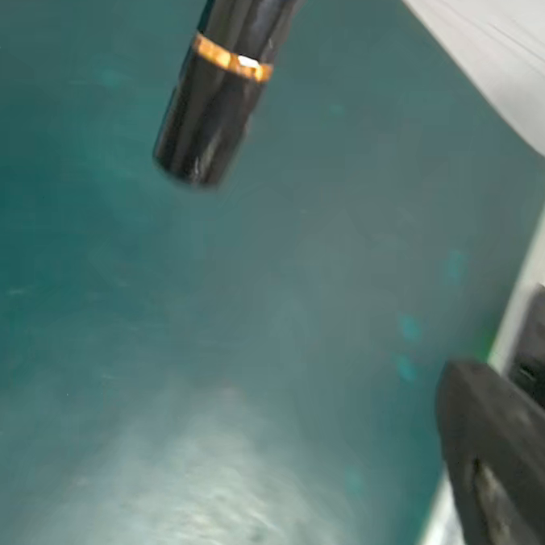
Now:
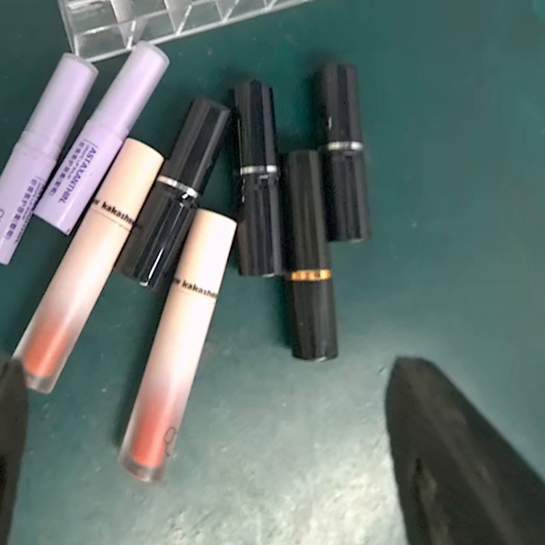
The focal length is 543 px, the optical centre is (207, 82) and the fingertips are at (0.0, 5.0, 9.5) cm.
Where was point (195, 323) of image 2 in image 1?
out of view
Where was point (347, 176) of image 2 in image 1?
out of view
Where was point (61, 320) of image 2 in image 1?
out of view
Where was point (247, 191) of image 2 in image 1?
out of view
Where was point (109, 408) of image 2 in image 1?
out of view
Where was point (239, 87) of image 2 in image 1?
out of view
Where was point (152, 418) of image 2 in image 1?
out of view
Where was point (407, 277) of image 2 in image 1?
[10, 342]
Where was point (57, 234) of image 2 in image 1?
out of view
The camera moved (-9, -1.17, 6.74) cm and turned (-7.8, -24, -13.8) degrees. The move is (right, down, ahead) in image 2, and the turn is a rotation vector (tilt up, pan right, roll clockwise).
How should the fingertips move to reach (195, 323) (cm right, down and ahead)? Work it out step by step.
In image 1: out of view, so can't triangulate
Depth ≈ 20.9 cm
Right of the camera ≈ -0.5 cm
Down from the camera ≈ 8.7 cm
From the fingertips = (right, down, depth) − fingertips = (-0.5, 8.7, 20.9) − (0.0, 5.0, 9.5) = (-0.5, 3.7, 11.4) cm
Between the fingers? no
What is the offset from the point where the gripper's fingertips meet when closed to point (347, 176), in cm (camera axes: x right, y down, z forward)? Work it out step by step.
In image 1: out of view, so can't triangulate
Depth ≈ 23.8 cm
Right of the camera ≈ 6.1 cm
Down from the camera ≈ 3.9 cm
From the fingertips = (right, down, depth) − fingertips = (6.1, 3.9, 23.8) − (0.0, 5.0, 9.5) = (6.1, -1.1, 14.3) cm
Between the fingers? no
